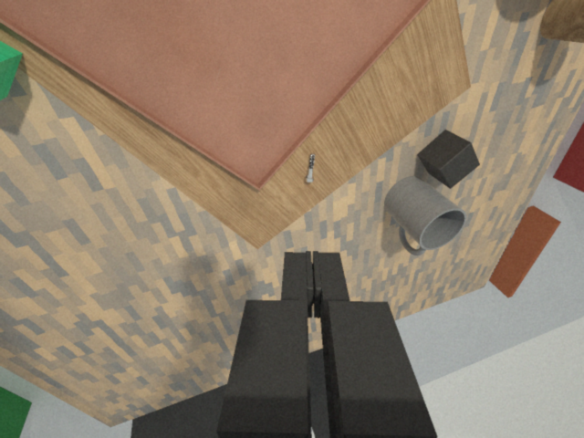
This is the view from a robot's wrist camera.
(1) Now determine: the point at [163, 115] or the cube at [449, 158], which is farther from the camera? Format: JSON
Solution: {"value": "cube at [449, 158]"}
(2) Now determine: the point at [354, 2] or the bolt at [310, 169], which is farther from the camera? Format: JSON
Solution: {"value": "bolt at [310, 169]"}
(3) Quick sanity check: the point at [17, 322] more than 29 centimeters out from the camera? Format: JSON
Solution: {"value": true}
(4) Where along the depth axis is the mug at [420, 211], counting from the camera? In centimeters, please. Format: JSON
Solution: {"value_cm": 38.4}
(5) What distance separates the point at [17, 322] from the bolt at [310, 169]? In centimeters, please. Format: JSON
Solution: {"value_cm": 43.3}
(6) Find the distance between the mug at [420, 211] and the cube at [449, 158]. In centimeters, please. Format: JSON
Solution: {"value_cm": 7.7}
